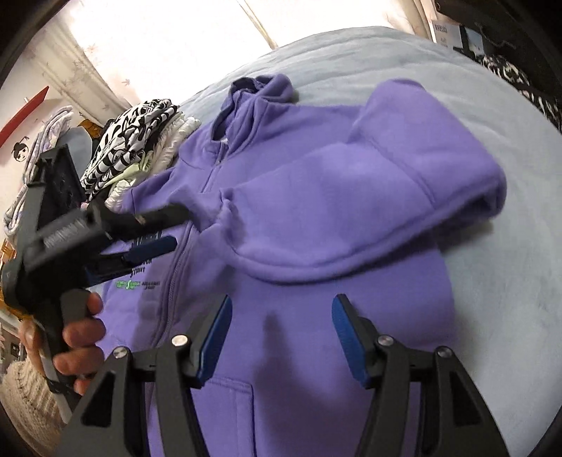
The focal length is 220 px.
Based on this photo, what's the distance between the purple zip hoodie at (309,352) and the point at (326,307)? roughly 3.1 centimetres
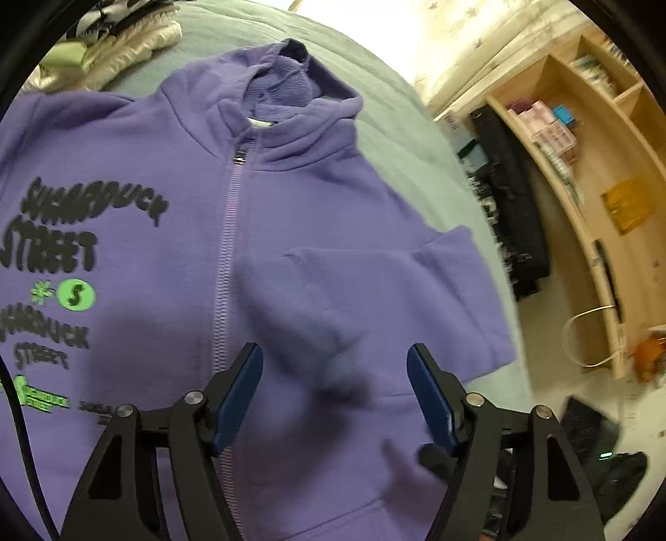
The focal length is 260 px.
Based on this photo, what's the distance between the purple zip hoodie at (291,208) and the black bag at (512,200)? roughly 88.6 centimetres
